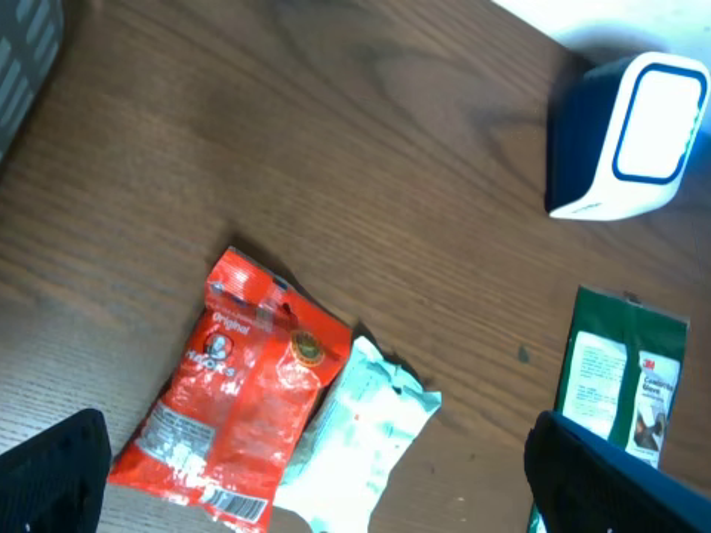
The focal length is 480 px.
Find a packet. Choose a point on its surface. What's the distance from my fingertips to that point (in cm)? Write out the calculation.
Where the fingertips would meet: pixel (309, 437), depth ≈ 9.5 cm
Packet: pixel (208, 456), depth ≈ 29.7 cm
Forward = object depth − fingertip depth = 29.7 − 9.5 = 20.2 cm
Right of the fingertips ≈ -6.5 cm
Down from the fingertips ≈ 8.3 cm
Straight-line distance = √(forward² + right² + down²) = √(20.2² + (-6.5)² + 8.3²) = 22.8 cm
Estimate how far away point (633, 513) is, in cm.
6.5
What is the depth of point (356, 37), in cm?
36.8
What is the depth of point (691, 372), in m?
0.475
